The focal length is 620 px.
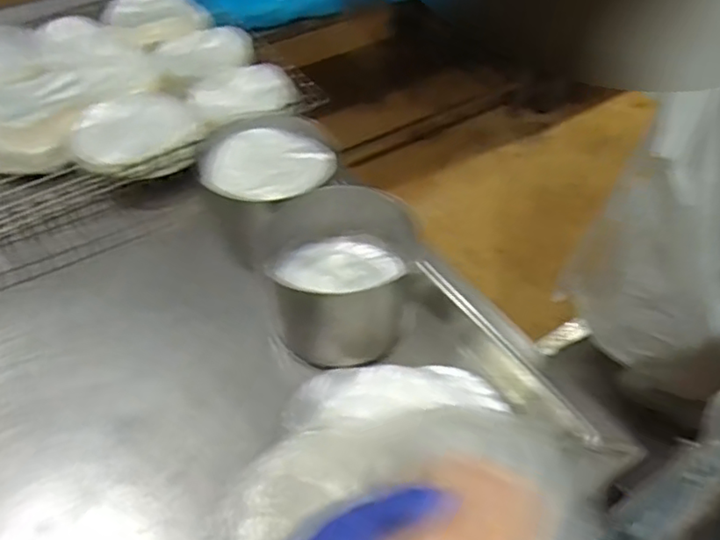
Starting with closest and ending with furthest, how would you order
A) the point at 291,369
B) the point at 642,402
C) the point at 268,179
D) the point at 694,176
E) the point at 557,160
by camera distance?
the point at 291,369
the point at 268,179
the point at 694,176
the point at 642,402
the point at 557,160

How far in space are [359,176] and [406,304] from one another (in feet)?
4.831

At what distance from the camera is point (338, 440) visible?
514 mm

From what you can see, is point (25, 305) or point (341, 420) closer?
point (341, 420)

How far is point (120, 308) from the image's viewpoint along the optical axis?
65.4 cm

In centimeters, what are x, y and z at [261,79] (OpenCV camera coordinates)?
(-13.2, -25.4, 82.7)

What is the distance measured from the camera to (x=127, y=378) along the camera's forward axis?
59.0 centimetres

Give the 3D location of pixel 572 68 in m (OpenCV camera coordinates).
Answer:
(0.756, -0.718, 2.233)

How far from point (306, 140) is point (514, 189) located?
1440 millimetres

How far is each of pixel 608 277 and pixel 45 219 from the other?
0.800 metres

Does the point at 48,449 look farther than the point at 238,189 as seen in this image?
No

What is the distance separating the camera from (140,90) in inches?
32.20

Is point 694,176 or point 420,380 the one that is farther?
point 694,176

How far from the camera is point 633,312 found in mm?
973

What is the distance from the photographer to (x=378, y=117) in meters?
2.079

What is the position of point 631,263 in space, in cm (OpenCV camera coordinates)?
(40.2, -0.9, 93.1)

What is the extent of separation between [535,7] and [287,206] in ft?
6.695

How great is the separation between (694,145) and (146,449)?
0.723 meters

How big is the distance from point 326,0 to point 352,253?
3.957ft

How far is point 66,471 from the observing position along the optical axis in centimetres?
51.6

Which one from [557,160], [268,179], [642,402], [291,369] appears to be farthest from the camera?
[557,160]

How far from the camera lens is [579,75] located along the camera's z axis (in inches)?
87.16

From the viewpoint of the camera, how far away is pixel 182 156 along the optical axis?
0.738 metres
